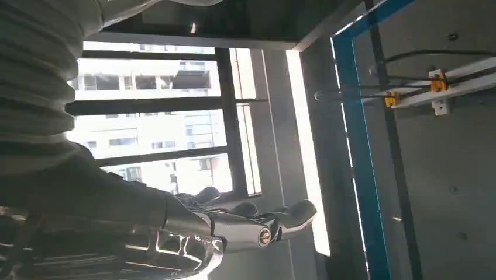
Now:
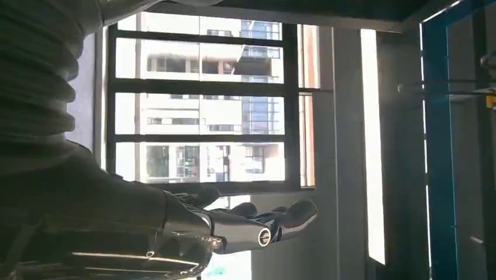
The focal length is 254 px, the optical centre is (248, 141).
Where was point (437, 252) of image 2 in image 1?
[368, 236]
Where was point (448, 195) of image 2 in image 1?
[371, 184]
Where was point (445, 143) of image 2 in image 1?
[364, 140]
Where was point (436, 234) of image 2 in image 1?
[365, 221]
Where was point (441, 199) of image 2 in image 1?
[366, 189]
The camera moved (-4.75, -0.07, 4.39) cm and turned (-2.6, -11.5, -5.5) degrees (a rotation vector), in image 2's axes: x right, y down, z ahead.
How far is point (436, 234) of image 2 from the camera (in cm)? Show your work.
Match in image 1: (365, 221)
Lens distortion: small
Without the rotation = (365, 221) rotated by (2.6, 11.5, 5.5) degrees = (422, 232)
Disparity in x = 422 - 436 = -14 px
Pixels from centre = 422 - 248 = 174 px
Depth = (focal length * move right - pixels from centre * move ahead) / disparity = (254 * (-4.75) - 174 * 4.39) / (-14) = (-1206.5 - 763.86) / (-14) = -1970.36 / (-14) = 140.7 cm
